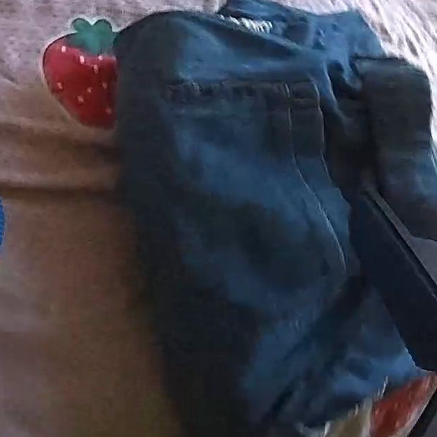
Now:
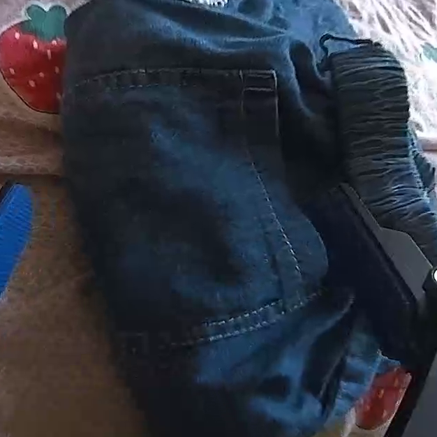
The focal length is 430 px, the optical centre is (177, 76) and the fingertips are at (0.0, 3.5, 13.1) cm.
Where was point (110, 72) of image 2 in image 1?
[166, 88]
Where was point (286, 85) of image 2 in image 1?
[326, 102]
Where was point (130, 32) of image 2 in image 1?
[183, 51]
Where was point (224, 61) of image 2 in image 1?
[271, 76]
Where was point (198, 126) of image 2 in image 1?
[247, 140]
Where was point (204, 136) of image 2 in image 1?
[253, 151]
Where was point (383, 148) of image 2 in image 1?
[413, 168]
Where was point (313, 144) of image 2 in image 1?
[350, 160]
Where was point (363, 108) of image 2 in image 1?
[395, 129]
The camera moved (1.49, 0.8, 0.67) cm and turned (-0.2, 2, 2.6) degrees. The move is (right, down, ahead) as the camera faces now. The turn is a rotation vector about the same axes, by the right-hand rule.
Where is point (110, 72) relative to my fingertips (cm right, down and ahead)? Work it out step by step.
In image 1: (166, 88)
Lens distortion: small
With the camera's turn undone = (166, 88) rotated by (0.2, -2, -2.6) degrees = (151, 87)
Shift in x = 151 - 110 = 41 px
Pixels from centre = 151 - 177 = -26 px
Depth = (focal length * move right - pixels from centre * move ahead) / shift = (430 * 1.49 - (-26) * 0.67) / 41 = (640.7 - (-17.42)) / 41 = 658.12 / 41 = 16.1 cm
Right of the camera = (x - centre x) * depth / focal length = (110 - 177) * 16.1 / 430 = -2.5 cm
Down from the camera = (y - centre y) * depth / focal length = (72 - 76) * 16.1 / 430 = -0.1 cm
Offset = (right, down, depth) - fingertips = (-2.5, -0.1, 16.1) - (0.0, 3.5, 13.1) = (-2.5, -3.6, 3.0) cm
Between the fingers? no
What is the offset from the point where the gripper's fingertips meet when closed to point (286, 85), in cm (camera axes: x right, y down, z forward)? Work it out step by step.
In image 1: (326, 102)
Lens distortion: too large to triangulate
Estimated depth ~ 16.4 cm
Right of the camera ~ 4.3 cm
Down from the camera ~ 0.4 cm
Offset = (right, down, depth) - fingertips = (4.3, 0.4, 16.4) - (0.0, 3.5, 13.1) = (4.3, -3.1, 3.3) cm
Between the fingers? no
